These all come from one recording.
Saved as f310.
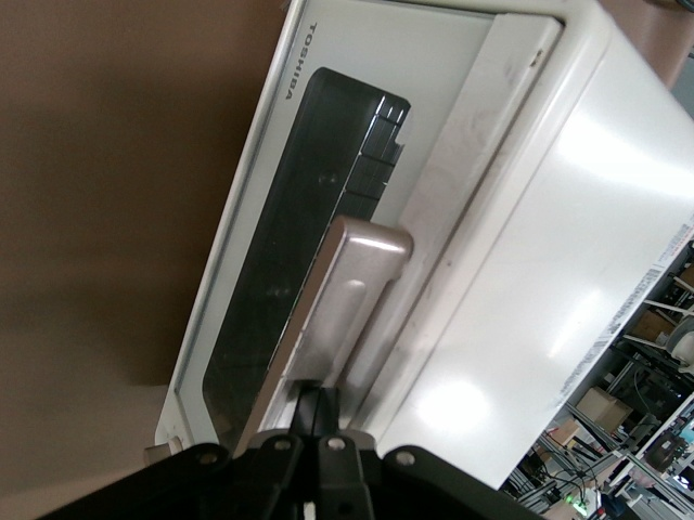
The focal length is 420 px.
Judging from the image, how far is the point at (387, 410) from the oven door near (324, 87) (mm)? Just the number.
151
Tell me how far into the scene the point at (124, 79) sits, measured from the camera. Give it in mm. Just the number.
232
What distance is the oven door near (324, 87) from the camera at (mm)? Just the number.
203
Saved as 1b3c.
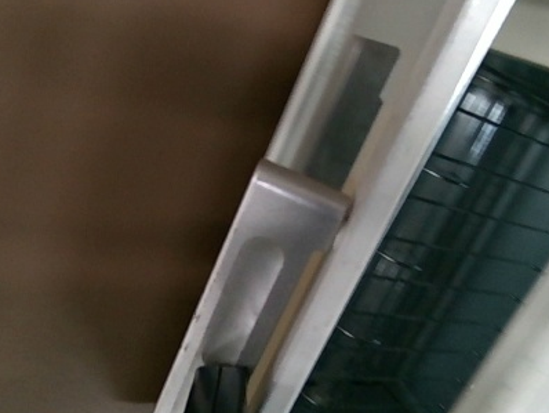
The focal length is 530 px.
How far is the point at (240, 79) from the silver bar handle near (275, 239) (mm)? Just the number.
176
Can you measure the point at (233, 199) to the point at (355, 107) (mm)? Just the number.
118
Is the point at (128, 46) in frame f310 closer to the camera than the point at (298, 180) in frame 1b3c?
no
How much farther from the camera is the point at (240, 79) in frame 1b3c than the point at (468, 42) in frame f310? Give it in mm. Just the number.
160
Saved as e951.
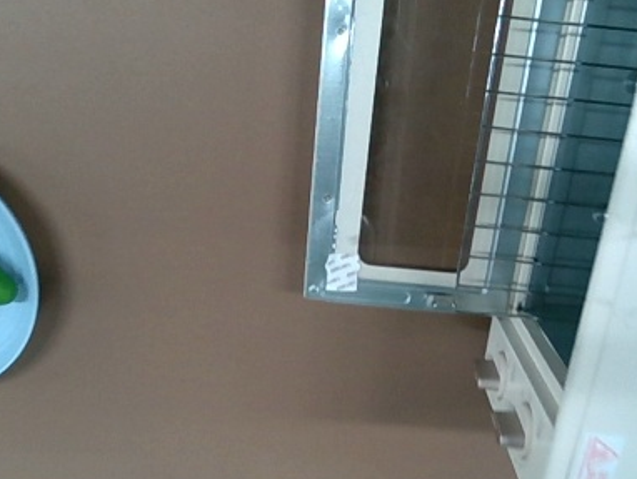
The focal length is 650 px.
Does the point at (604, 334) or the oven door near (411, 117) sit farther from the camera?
oven door near (411, 117)
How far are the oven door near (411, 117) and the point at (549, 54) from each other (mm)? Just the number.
110
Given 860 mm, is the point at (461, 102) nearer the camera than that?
yes
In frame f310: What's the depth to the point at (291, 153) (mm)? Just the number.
221
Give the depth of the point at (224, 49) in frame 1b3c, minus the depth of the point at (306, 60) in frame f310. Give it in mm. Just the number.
62
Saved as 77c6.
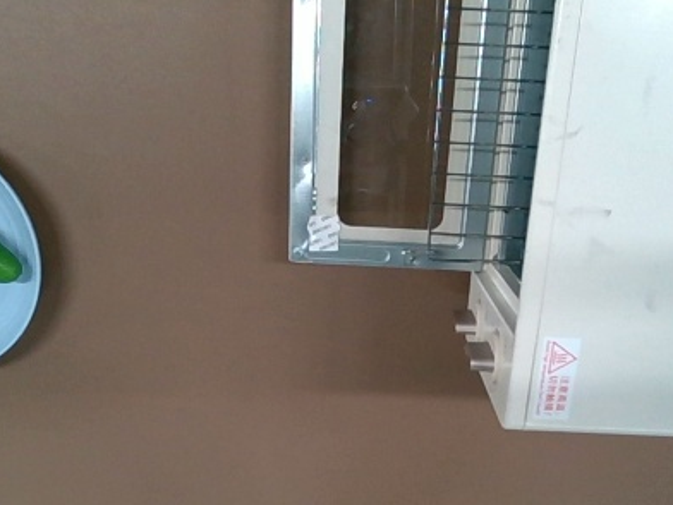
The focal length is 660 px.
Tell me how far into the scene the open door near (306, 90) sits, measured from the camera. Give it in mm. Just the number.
531
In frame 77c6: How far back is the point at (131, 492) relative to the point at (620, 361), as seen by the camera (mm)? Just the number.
264
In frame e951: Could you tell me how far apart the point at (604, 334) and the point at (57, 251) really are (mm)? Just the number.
428
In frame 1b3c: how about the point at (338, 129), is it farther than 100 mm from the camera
yes
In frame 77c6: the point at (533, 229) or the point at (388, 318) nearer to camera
point at (533, 229)
